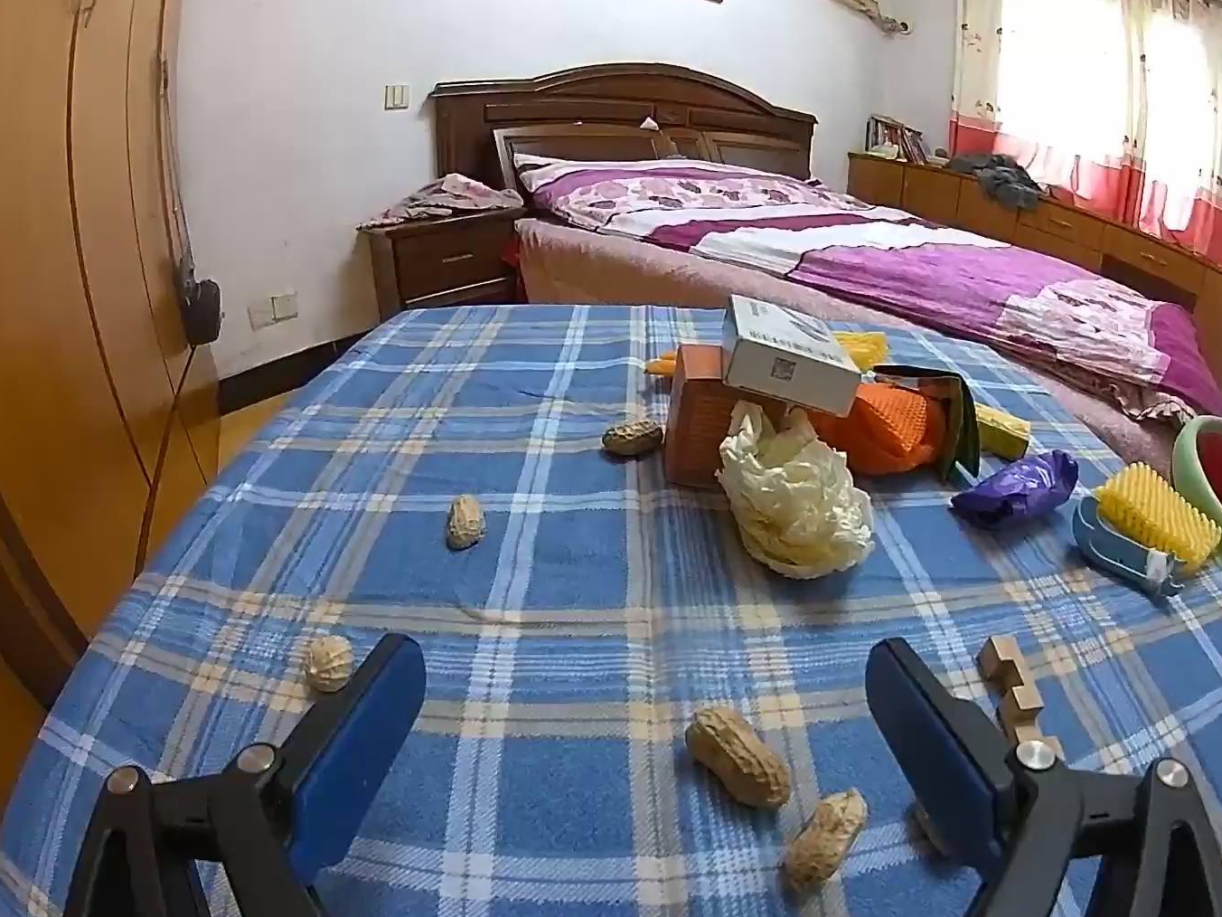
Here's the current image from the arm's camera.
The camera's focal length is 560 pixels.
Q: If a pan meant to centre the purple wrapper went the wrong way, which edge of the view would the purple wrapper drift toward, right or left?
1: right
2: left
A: 1
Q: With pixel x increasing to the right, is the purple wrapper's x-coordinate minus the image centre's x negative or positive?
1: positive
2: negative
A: 1
